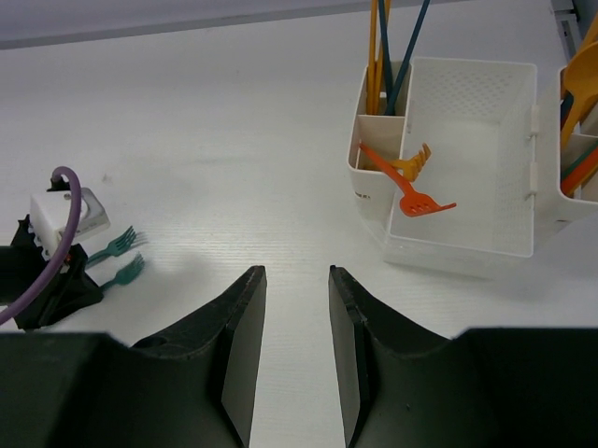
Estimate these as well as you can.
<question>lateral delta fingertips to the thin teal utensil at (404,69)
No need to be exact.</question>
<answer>10 cm to the right.</answer>
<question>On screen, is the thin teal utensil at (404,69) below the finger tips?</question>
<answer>No.</answer>
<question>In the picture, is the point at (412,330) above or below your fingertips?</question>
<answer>Below.</answer>
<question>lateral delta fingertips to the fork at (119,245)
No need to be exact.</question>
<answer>23 cm to the left.</answer>
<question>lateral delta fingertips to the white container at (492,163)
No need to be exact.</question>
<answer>23 cm to the right.</answer>
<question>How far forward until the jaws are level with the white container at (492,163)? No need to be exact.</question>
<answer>25 cm.</answer>
